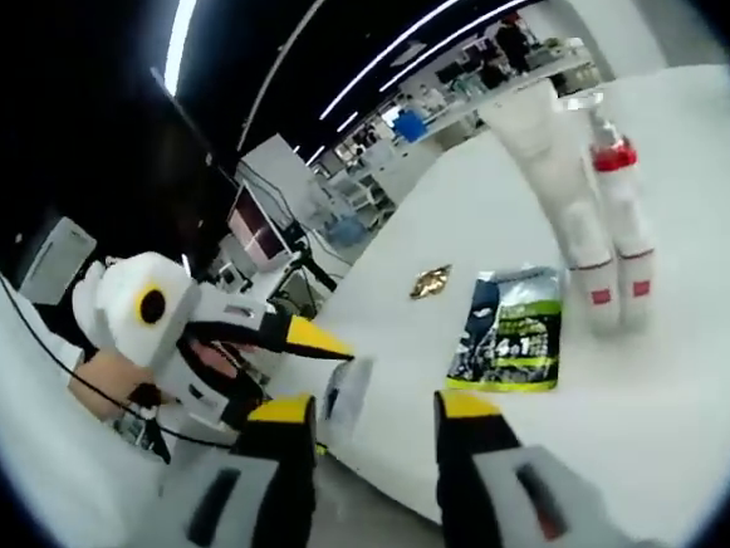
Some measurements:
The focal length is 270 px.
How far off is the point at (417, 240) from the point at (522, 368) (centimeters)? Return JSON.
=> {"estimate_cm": 40.4}
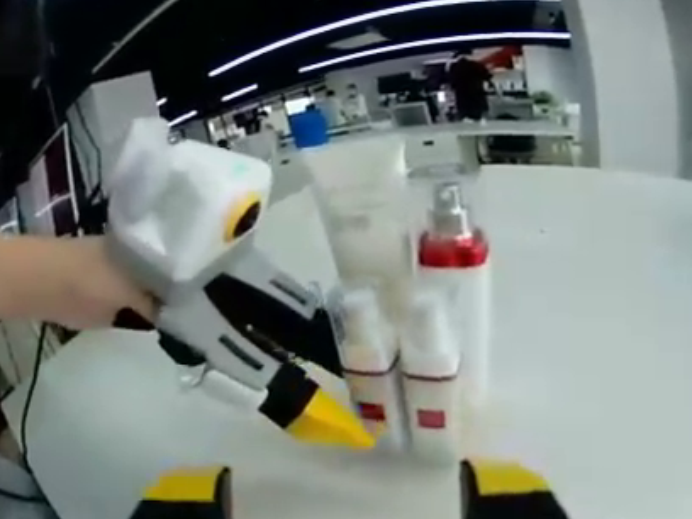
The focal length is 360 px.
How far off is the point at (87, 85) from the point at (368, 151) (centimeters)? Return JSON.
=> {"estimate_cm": 520.1}
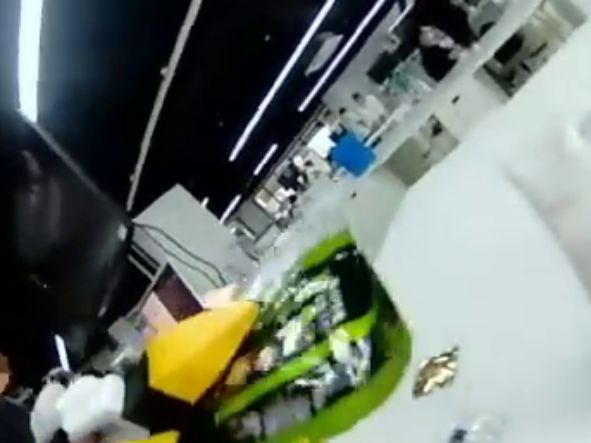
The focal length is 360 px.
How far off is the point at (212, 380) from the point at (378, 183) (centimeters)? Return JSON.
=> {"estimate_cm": 287.4}
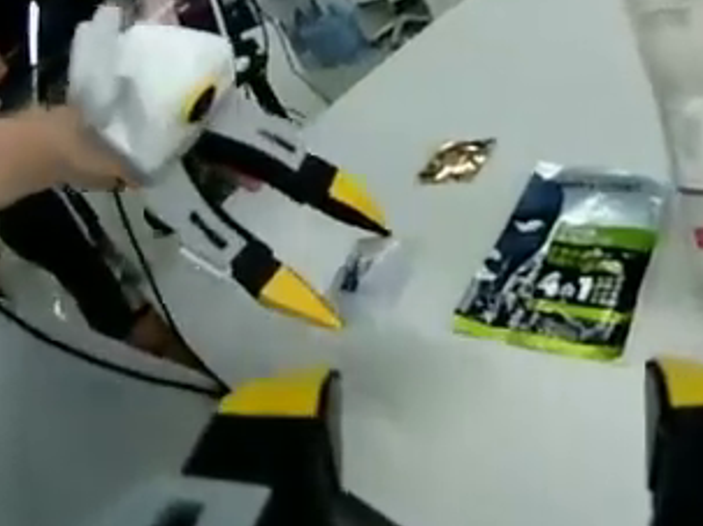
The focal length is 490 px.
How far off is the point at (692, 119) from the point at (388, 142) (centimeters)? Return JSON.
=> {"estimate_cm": 40.8}
